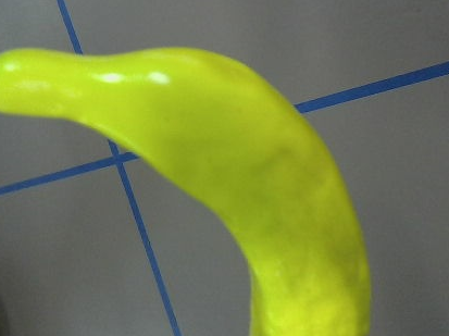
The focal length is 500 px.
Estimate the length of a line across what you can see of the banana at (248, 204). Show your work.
True span ≈ 10.4 cm
Edges: (83, 55), (369, 313)
Apparent span = √((369 − 83)² + (313 − 55)²) = 385 px
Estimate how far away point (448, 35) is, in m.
0.400
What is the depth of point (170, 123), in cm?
11.4
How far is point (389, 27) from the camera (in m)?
0.418
